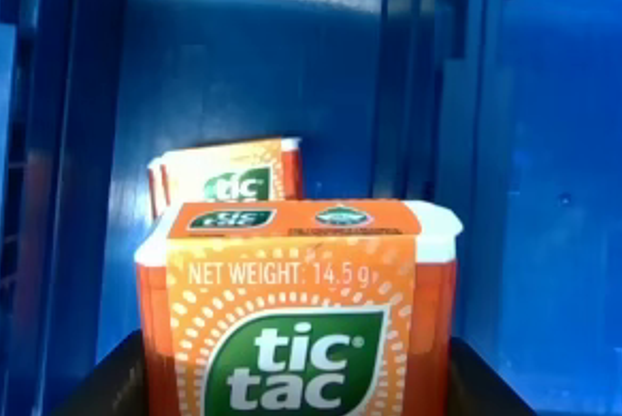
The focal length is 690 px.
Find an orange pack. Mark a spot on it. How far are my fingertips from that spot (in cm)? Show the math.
Where the fingertips would meet: at (285, 379), depth ≈ 9.6 cm
Orange pack: at (295, 291), depth ≈ 7.6 cm
Forward = object depth - fingertip depth = 7.6 - 9.6 = -2.0 cm
Right of the fingertips ≈ 0.1 cm
Down from the fingertips ≈ -1.7 cm
Straight-line distance = √(forward² + right² + down²) = √((-2.0)² + 0.1² + (-1.7)²) = 2.6 cm
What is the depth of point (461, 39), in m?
0.135
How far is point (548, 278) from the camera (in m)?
0.210
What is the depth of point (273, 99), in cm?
21.0
